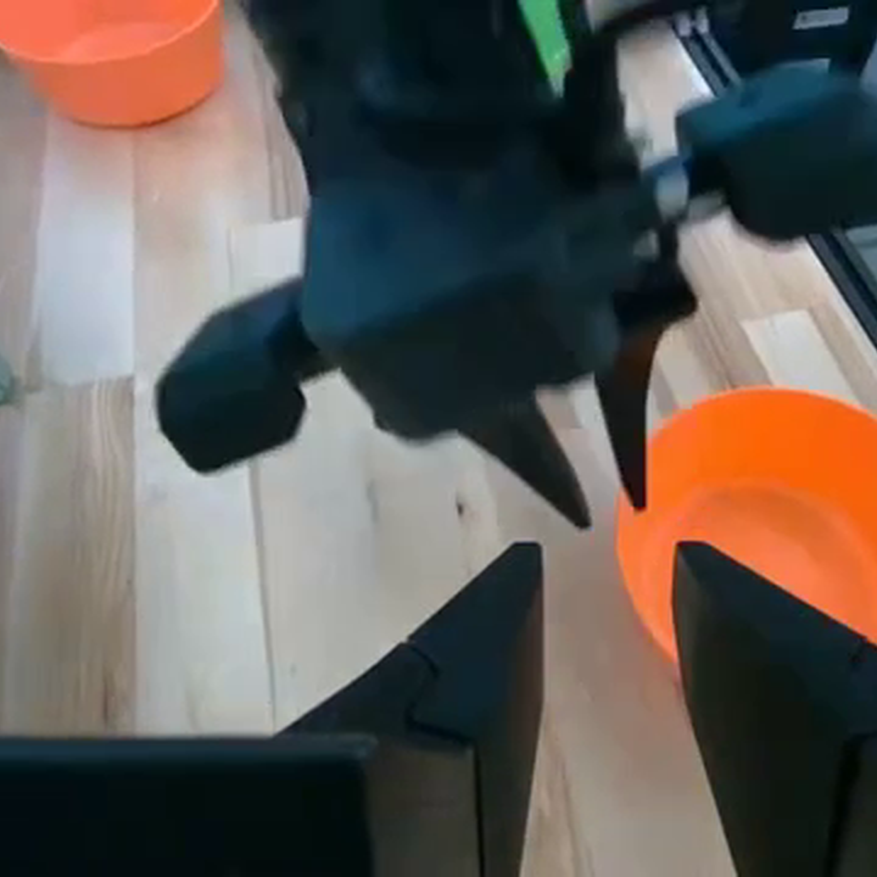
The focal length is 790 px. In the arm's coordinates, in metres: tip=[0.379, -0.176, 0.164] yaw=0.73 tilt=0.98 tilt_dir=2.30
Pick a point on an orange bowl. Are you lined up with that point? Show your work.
Orange bowl: pixel (792, 483)
Where the gripper would land if it went straight down: (583, 826)
Error right in the image ≈ 0.082 m
Error up in the image ≈ 0.114 m
Image right, in the arm's axes = (cos(yaw), sin(yaw)) = (cos(0.73), sin(0.73)) = (0.745, 0.667)
Image up, in the arm's axes = (-sin(yaw), cos(yaw)) = (-0.667, 0.745)
Move = error right × image right + error up × image up = 0.082 × (0.745, 0.667) + 0.114 × (-0.667, 0.745) = (-0.015, 0.140) m
Goal = tip + move = (0.379, -0.176) + (-0.015, 0.140) = (0.364, -0.036) m
Length of the move = √((-0.015)² + 0.140²) = 0.141 m
Lined up (within 0.02 m)? 0.141 ≥ 0.02, so no
